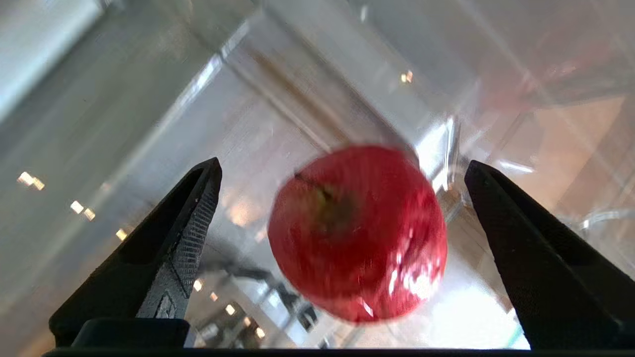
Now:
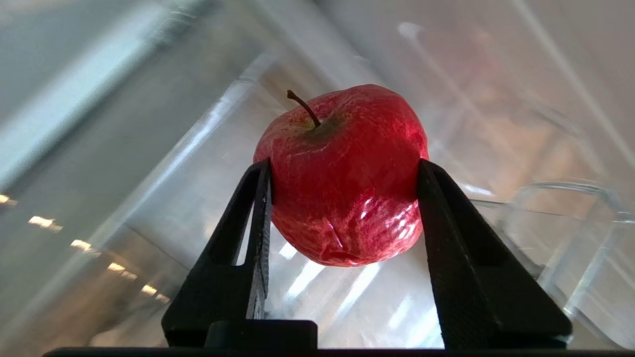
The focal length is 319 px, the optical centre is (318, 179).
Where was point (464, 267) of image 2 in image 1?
on the gripper
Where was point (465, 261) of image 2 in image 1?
on the gripper
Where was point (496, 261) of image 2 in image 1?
on the gripper
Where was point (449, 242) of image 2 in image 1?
on the gripper
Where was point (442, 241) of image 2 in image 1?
on the gripper
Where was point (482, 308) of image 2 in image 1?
on the gripper
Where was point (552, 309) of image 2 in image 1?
on the gripper
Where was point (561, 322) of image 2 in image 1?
on the gripper
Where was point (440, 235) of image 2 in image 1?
on the gripper
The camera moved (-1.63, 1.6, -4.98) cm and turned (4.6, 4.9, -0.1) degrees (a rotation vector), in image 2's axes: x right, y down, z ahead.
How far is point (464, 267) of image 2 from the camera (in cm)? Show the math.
Same point in image 1: it moves with the camera, so can't triangulate
Depth by eye ≈ 7.9 cm
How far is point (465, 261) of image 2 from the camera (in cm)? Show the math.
Same point in image 1: it moves with the camera, so can't triangulate
Depth by eye ≈ 7.9 cm
